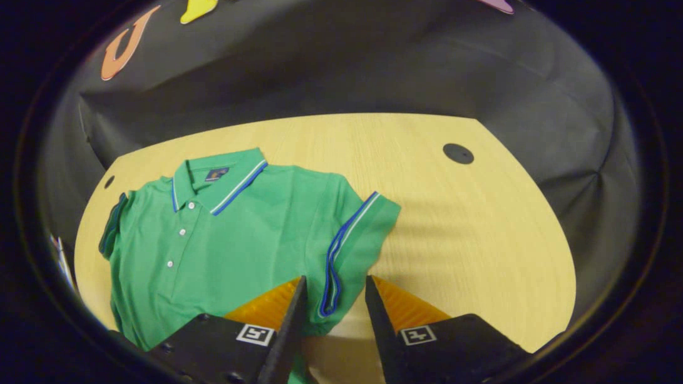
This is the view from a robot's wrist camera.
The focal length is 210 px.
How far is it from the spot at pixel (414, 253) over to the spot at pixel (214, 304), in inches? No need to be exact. 8 in.
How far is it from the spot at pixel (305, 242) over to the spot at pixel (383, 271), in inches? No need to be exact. 3 in.
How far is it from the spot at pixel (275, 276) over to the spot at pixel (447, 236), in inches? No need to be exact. 7 in.
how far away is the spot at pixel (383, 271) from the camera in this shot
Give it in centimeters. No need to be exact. 16 cm.
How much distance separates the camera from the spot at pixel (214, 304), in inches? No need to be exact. 5 in.
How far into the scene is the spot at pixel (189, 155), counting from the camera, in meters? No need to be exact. 0.29 m.
